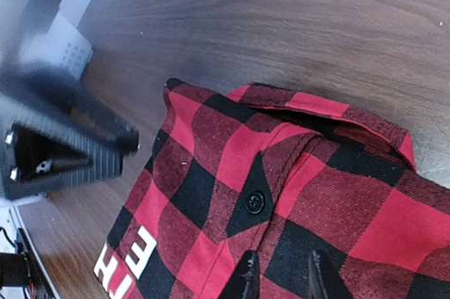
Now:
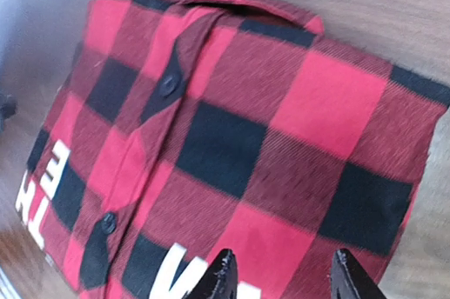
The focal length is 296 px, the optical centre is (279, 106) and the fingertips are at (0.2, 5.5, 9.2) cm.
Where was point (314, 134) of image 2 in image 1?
[391, 260]
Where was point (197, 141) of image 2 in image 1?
[284, 256]
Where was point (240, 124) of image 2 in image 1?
[324, 247]
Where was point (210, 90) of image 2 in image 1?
[296, 214]
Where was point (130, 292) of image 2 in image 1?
out of view
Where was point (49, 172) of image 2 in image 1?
[133, 253]
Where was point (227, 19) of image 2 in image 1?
[317, 145]
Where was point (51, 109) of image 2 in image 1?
[133, 190]
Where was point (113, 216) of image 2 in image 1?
out of view
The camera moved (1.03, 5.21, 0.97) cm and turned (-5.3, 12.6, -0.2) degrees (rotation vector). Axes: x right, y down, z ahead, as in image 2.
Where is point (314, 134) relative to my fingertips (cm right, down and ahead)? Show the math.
In image 1: (391, 260)
Lens distortion: too large to triangulate
Depth by eye ≈ 13.2 cm
Right of the camera = (x - centre x) × depth / focal length = (314 - 279) × 13.2 / 296 = 1.6 cm
Down from the camera = (y - centre y) × depth / focal length = (134 - 106) × 13.2 / 296 = 1.2 cm
Offset = (right, down, depth) - fingertips = (1.6, 1.2, 13.2) - (0.2, 5.5, 9.2) = (1.4, -4.3, 4.0) cm
Between the fingers? no
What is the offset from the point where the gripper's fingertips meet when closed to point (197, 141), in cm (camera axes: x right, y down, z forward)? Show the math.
In image 1: (284, 256)
Lens distortion: too large to triangulate
Depth by eye ≈ 14.1 cm
Right of the camera = (x - centre x) × depth / focal length = (197 - 279) × 14.1 / 296 = -3.9 cm
Down from the camera = (y - centre y) × depth / focal length = (141 - 106) × 14.1 / 296 = 1.7 cm
Offset = (right, down, depth) - fingertips = (-3.9, 1.7, 14.1) - (0.2, 5.5, 9.2) = (-4.1, -3.8, 4.9) cm
Between the fingers? no
